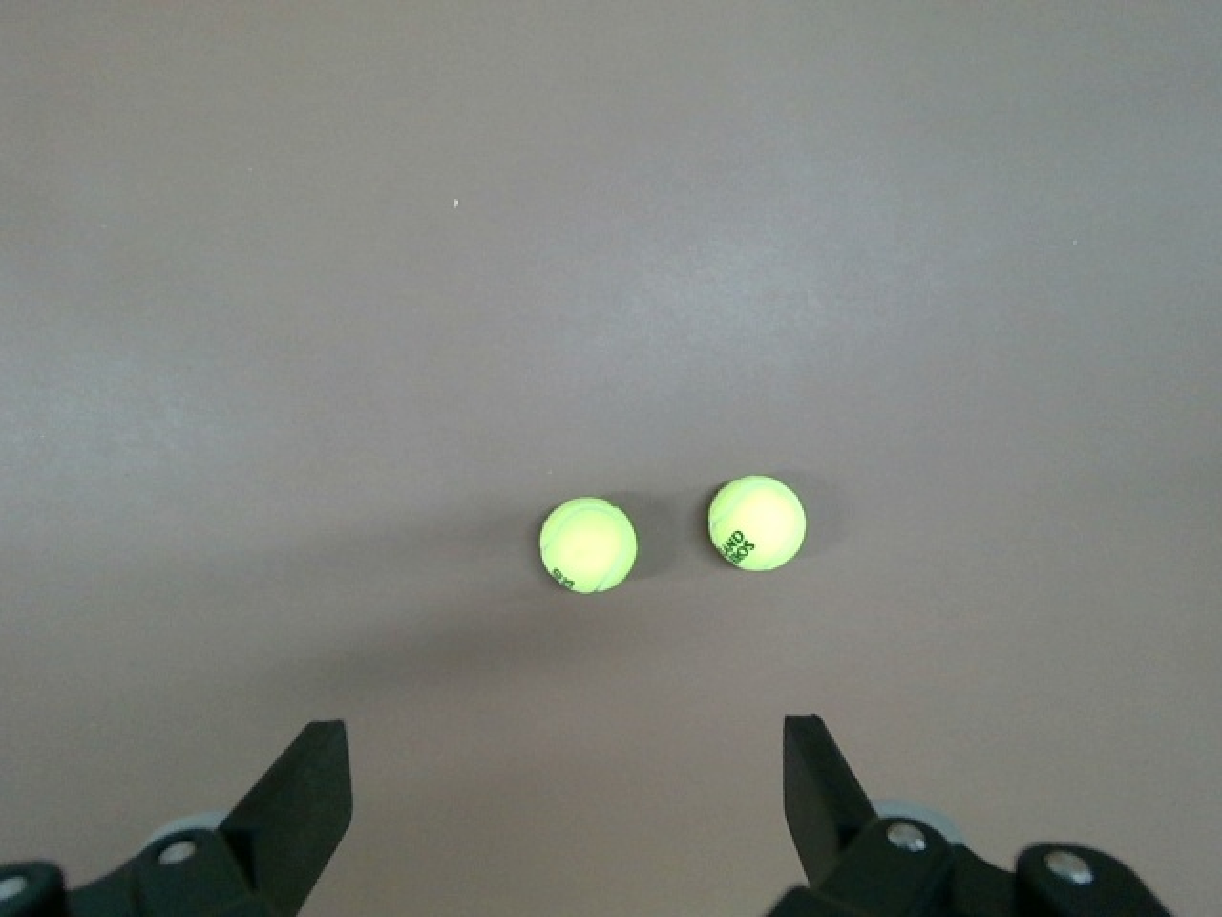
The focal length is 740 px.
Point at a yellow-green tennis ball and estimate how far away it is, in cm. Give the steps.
Pixel: (587, 539)
Edges: (589, 497), (589, 593)
Apparent size = 593 − 497 = 96 px
True size ≈ 6.6 cm
Depth = focal length × true size ÷ apparent size = 740 × 6.6 ÷ 96 = 50.9 cm
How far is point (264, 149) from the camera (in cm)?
53.6
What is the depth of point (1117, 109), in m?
0.527
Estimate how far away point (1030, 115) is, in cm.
52.8
